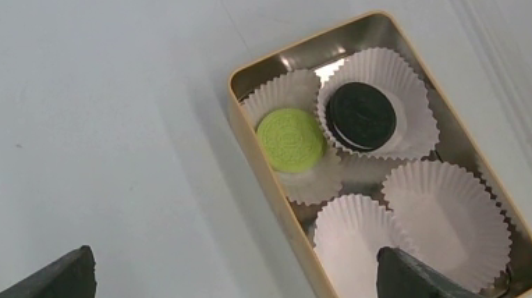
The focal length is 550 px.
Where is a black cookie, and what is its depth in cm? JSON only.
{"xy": [358, 113], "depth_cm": 34.8}
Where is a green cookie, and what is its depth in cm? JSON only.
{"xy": [291, 138], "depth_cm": 35.4}
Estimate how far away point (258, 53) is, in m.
0.384
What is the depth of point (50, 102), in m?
0.375
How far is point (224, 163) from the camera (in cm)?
36.1
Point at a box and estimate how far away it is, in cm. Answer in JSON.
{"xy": [300, 237], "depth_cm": 31.3}
